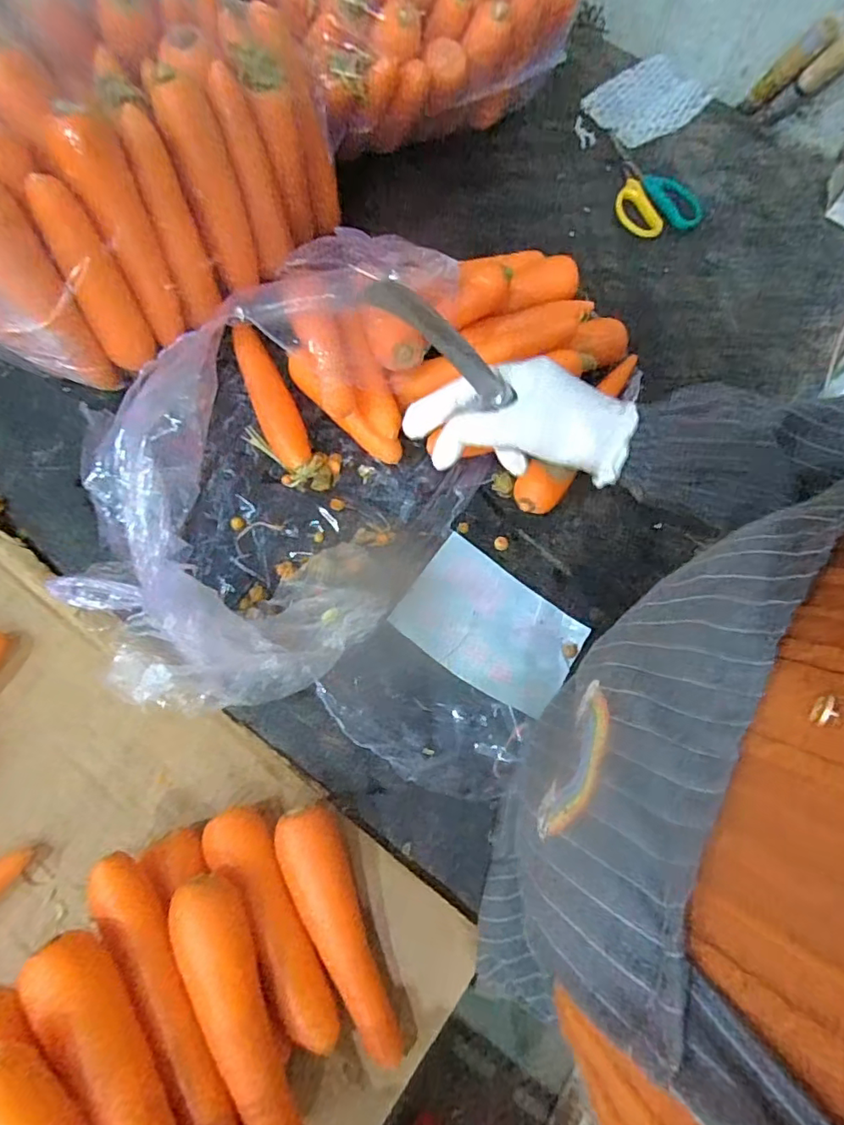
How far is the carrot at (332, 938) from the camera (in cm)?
36.0
